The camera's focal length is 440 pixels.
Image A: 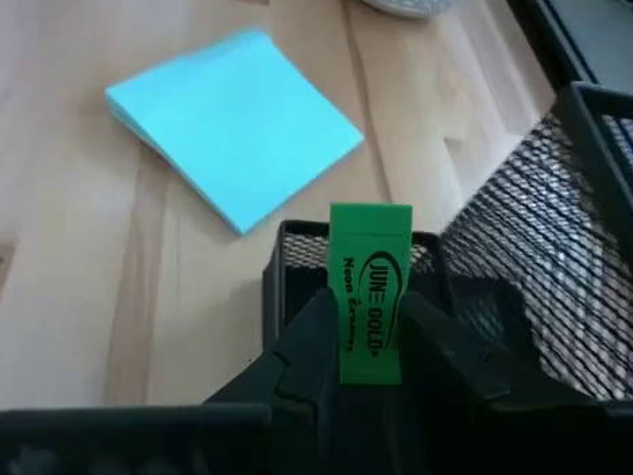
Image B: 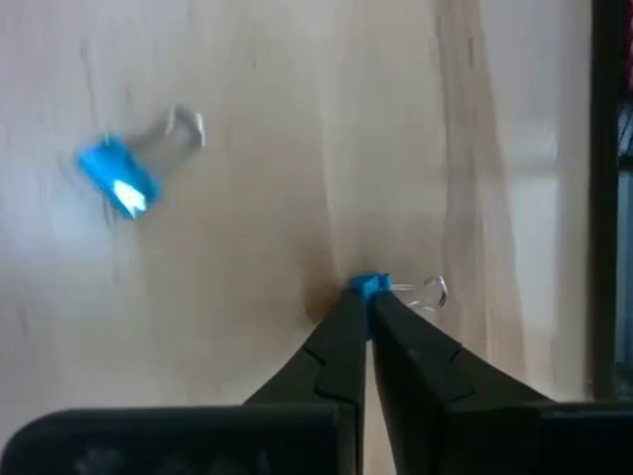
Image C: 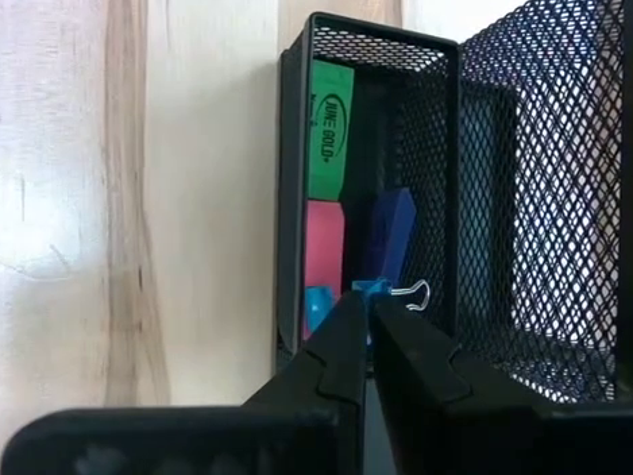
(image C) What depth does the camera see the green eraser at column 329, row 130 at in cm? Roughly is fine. Roughly 16cm
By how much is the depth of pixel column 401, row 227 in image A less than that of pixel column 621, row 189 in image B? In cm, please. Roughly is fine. 3cm
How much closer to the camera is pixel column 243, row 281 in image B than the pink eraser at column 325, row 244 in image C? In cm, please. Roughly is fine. 5cm
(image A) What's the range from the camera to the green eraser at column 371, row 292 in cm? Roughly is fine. Roughly 10cm
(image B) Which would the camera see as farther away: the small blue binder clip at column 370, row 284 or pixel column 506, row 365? Pixel column 506, row 365
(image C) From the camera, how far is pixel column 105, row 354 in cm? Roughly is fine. Roughly 14cm
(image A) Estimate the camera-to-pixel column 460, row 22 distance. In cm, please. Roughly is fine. Roughly 29cm
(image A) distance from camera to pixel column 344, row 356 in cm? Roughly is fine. Roughly 11cm
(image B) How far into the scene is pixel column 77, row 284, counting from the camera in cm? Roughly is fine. Roughly 9cm
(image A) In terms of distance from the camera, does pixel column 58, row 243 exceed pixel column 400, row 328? Yes
